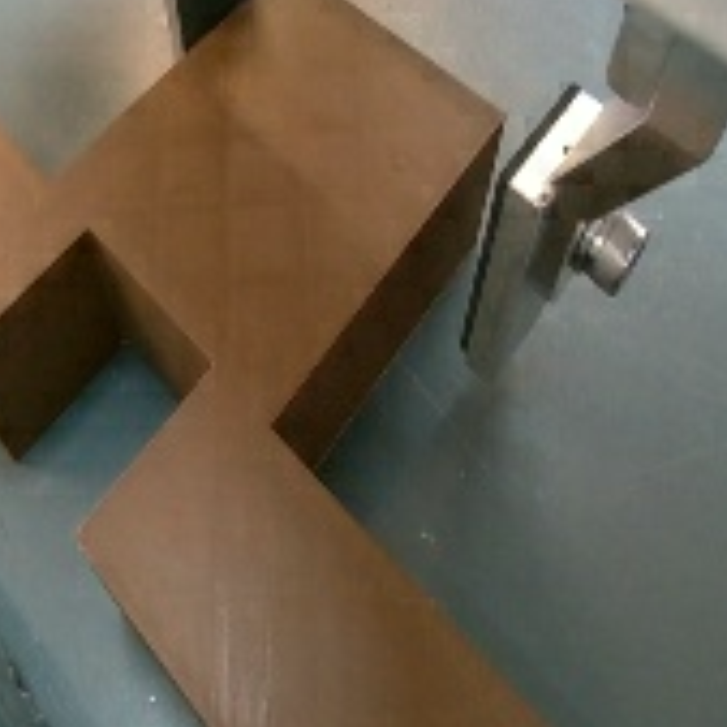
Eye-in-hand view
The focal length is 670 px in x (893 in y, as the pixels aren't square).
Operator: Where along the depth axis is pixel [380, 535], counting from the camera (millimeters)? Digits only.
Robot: 133
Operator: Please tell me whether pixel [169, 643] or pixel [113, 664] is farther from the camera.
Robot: pixel [113, 664]
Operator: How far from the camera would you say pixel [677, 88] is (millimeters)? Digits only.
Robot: 89
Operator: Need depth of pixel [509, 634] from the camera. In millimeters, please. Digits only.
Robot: 127
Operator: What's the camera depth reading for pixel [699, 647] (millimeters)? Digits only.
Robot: 129
